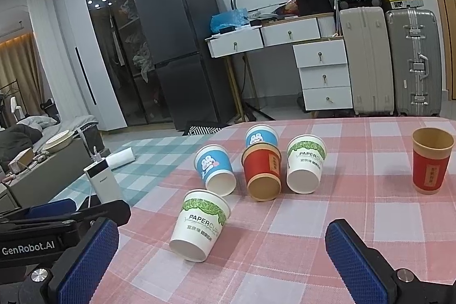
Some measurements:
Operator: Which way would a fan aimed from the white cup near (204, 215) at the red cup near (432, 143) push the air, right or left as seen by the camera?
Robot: right
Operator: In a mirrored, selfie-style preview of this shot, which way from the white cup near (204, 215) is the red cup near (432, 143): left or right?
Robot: left
